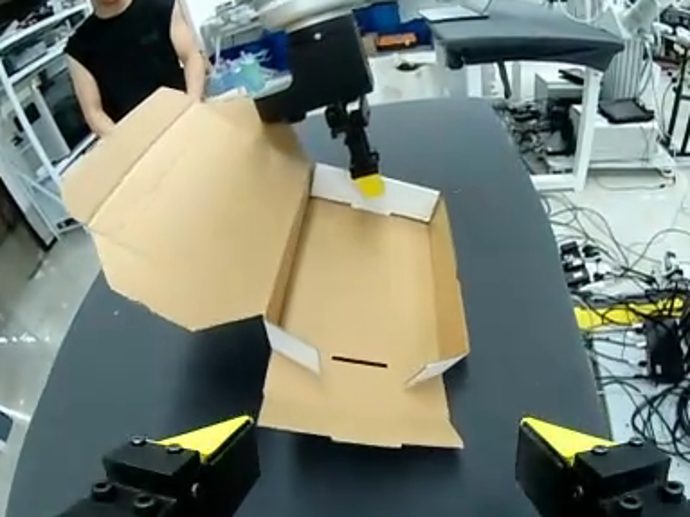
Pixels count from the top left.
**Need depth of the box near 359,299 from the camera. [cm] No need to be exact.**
Approximately 33 cm.

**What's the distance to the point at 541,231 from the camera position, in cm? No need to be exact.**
Maybe 38 cm.

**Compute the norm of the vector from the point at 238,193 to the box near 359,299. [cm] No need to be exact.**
It's about 14 cm.

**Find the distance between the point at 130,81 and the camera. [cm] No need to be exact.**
Approximately 109 cm.

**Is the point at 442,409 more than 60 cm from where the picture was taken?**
No

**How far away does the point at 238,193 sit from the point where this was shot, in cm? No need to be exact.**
It's 29 cm away.

